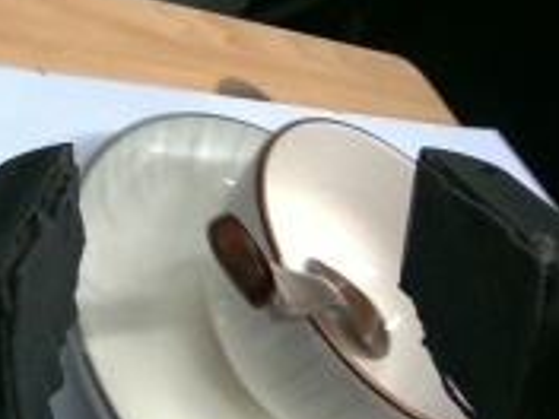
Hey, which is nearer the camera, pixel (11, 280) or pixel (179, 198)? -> Pixel (11, 280)
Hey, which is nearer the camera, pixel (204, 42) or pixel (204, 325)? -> Pixel (204, 325)
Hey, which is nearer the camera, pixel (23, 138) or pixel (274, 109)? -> Pixel (23, 138)
